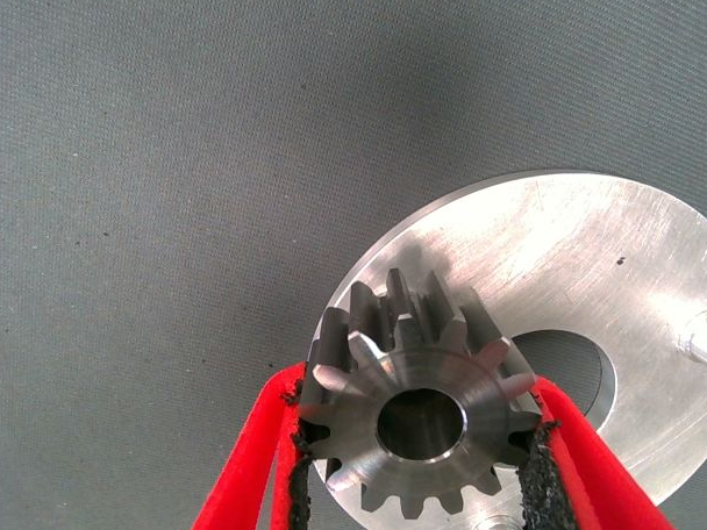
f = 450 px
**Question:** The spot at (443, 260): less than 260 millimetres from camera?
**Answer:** Yes

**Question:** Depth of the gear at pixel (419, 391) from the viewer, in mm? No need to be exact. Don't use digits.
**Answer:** Eighty millimetres

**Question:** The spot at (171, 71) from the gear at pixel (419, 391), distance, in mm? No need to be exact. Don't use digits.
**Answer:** Eighty-nine millimetres

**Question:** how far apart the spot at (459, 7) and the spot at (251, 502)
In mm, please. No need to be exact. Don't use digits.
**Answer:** One hundred nine millimetres

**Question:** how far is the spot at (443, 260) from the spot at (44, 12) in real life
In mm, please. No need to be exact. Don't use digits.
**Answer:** One hundred six millimetres

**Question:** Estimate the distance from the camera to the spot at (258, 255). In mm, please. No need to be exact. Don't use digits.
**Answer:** One hundred twenty millimetres

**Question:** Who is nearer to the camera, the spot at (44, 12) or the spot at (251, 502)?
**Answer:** The spot at (251, 502)

